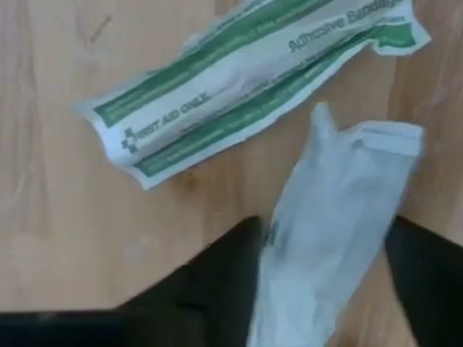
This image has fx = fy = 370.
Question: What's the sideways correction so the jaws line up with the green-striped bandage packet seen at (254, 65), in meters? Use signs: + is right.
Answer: -0.017

